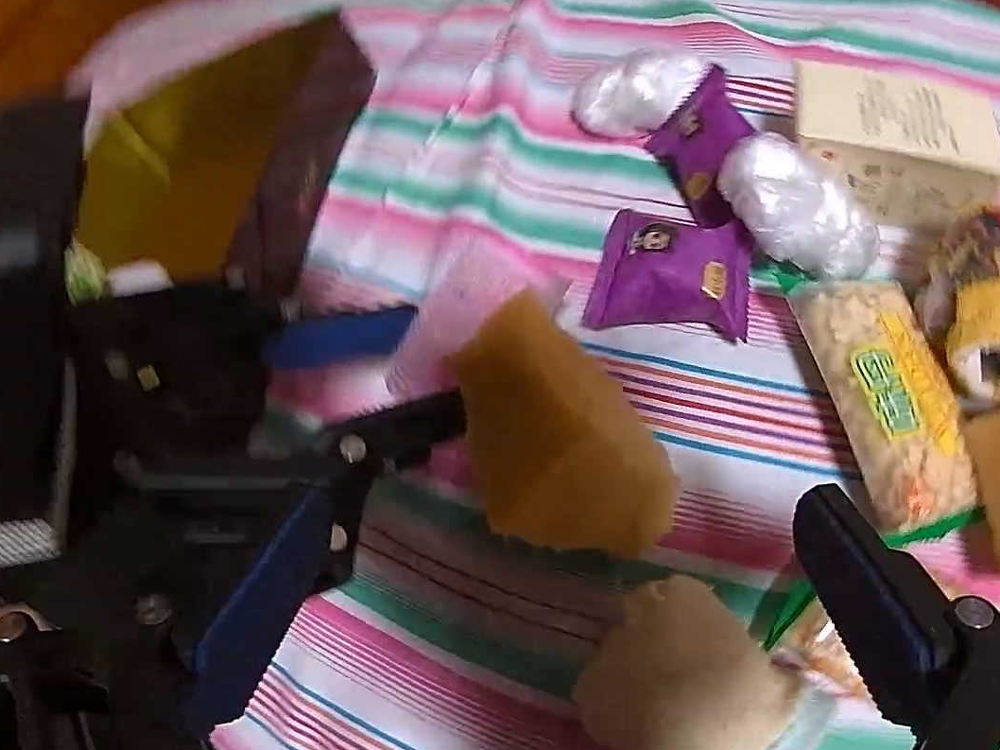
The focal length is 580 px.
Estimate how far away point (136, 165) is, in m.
0.416
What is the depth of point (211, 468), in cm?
12.1
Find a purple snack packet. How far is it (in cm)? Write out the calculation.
Position in the image: (659, 268)
Endpoints: (665, 321), (673, 221)
Size in the image = √((673 - 665)² + (321 - 221)²) = 100 px
Actual size ≈ 3.9 cm
Distance from the camera = focal length · actual size / size in the image = 580 · 3.9 / 100 = 22.6 cm
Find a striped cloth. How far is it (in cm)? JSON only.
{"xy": [407, 716], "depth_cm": 17.4}
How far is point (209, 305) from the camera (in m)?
0.171
